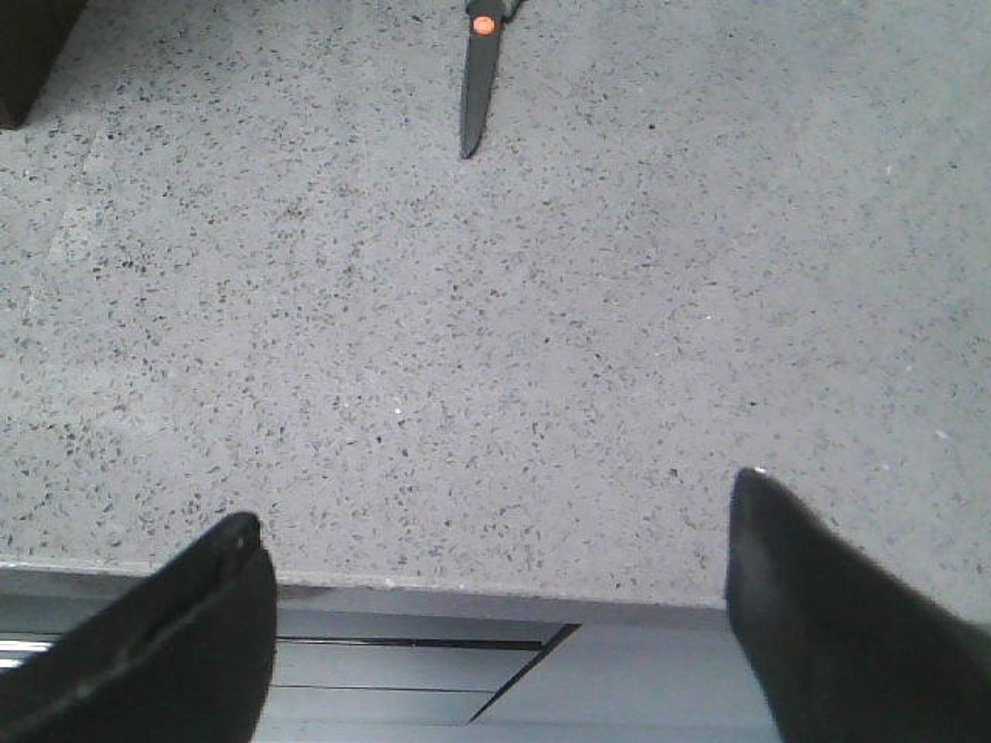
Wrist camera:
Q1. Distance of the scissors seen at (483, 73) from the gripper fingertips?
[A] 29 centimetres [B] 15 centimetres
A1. A

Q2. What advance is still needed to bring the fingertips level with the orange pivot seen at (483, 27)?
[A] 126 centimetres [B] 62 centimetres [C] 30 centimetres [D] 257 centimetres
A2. C

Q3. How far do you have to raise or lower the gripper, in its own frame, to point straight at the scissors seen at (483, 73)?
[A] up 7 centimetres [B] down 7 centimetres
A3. A

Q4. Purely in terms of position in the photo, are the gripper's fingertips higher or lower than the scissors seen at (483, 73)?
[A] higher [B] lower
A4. B

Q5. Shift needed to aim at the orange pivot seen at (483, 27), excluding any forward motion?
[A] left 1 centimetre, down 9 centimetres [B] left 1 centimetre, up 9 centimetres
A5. B

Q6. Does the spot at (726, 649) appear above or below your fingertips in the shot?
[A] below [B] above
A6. A

